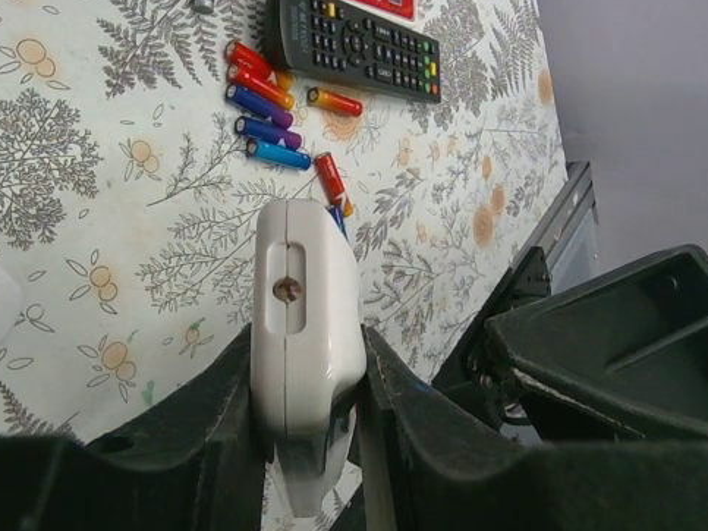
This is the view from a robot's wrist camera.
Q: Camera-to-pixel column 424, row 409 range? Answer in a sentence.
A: The camera sees pixel column 424, row 409 at a depth of 9.0 centimetres.
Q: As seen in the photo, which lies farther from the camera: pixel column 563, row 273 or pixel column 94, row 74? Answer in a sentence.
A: As for pixel column 563, row 273 and pixel column 94, row 74, the farther away is pixel column 563, row 273.
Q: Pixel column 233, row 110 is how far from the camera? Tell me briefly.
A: Pixel column 233, row 110 sits 30.3 centimetres from the camera.
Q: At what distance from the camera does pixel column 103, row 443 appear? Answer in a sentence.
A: By my estimate, pixel column 103, row 443 is 7.3 centimetres from the camera.
